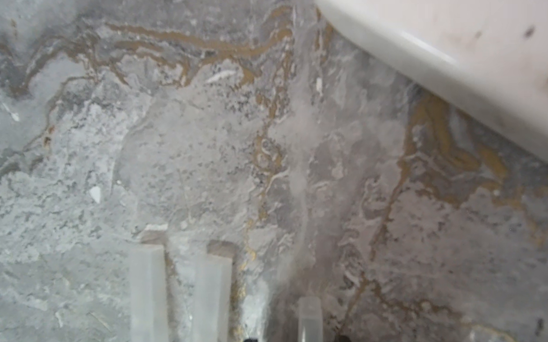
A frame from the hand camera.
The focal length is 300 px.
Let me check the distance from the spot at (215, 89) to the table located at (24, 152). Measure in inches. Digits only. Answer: 3.7
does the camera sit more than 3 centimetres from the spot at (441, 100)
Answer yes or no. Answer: Yes.
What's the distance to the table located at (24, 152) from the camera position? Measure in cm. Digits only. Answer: 13.8
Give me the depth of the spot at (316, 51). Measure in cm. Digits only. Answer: 9.2
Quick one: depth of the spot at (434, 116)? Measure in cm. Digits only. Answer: 8.2
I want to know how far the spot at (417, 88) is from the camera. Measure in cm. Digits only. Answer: 8.3
